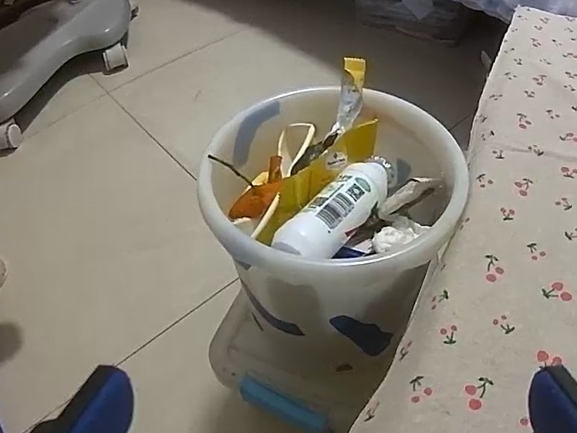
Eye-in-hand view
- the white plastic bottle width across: 3.3 centimeters.
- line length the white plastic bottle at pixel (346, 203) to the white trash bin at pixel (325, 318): 8.0 centimeters.
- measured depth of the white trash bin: 32.4 centimeters.
